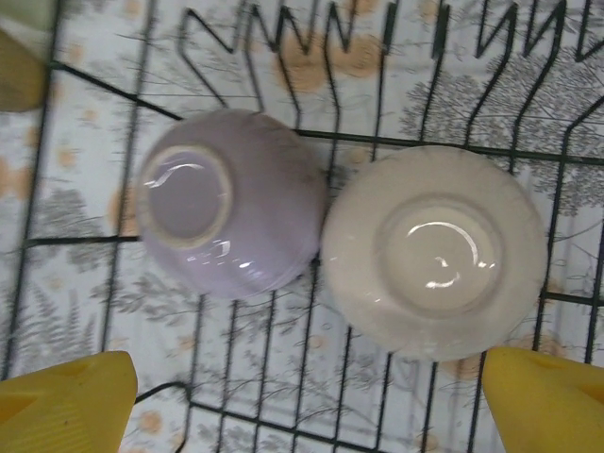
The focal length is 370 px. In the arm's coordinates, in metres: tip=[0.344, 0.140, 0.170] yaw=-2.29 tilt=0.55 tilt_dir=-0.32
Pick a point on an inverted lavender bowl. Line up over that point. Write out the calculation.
Inverted lavender bowl: pixel (227, 204)
Going straight down, the gripper lands at: (347, 313)
Gap right in the picture ≈ -0.051 m
Gap up in the picture ≈ 0.051 m
Picture right, in the arm's axes = (cos(yaw), sin(yaw)) = (cos(-2.29), sin(-2.29)) = (-0.659, -0.752)
Picture up, in the arm's axes = (-sin(yaw), cos(yaw)) = (0.752, -0.659)
Move = gap right × picture right + gap up × picture up = -0.051 × (-0.659, -0.752) + 0.051 × (0.752, -0.659) = (0.072, 0.005) m
Target = tip + move = (0.344, 0.140) + (0.072, 0.005) = (0.416, 0.145) m
Distance to move = √(0.072² + 0.005²) = 0.072 m
Already lined up (within 0.02 m)? 0.072 ≥ 0.02, so no
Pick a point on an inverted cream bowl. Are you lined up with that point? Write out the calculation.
Inverted cream bowl: pixel (434, 250)
Going straight down, the gripper lands at: (347, 313)
Gap right in the picture ≈ 0.037 m
Gap up in the picture ≈ 0.029 m
Picture right, in the arm's axes = (cos(yaw), sin(yaw)) = (cos(-2.29), sin(-2.29)) = (-0.659, -0.752)
Picture up, in the arm's axes = (-sin(yaw), cos(yaw)) = (0.752, -0.659)
Move = gap right × picture right + gap up × picture up = 0.037 × (-0.659, -0.752) + 0.029 × (0.752, -0.659) = (-0.003, -0.047) m
Target = tip + move = (0.344, 0.140) + (-0.003, -0.047) = (0.341, 0.093) m
Distance to move = √((-0.003)² + (-0.047)²) = 0.047 m
Lined up (within 0.02 m)? 0.047 ≥ 0.02, so no
